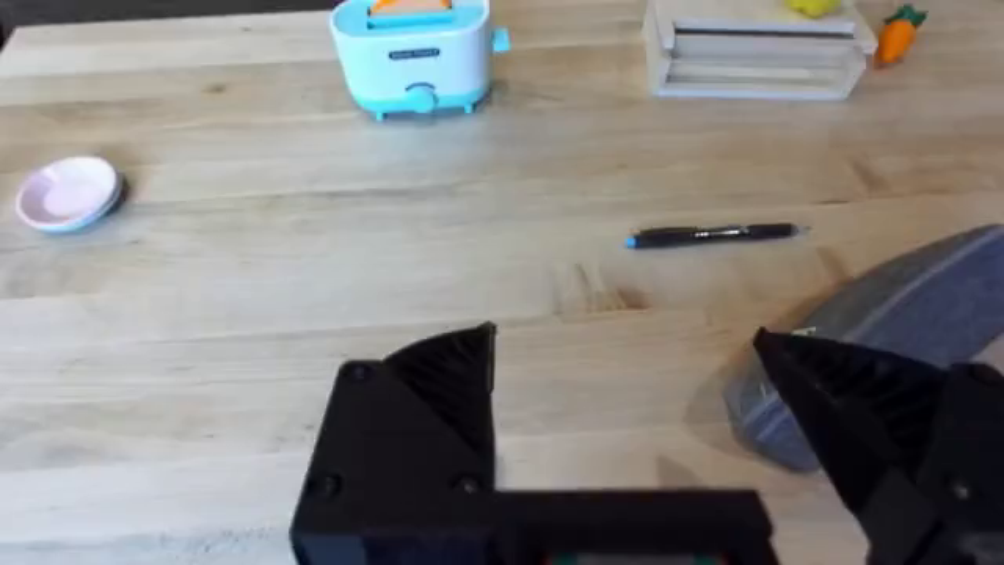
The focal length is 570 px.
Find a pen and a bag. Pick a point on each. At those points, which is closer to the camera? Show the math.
Pen: at (717, 236), depth ≈ 45.4 cm
Bag: at (909, 320), depth ≈ 32.6 cm
Compare the depths: 32.6 < 45.4
Answer: bag
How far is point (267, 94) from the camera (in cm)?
56.5
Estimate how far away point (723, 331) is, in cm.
41.4
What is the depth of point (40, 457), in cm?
37.5
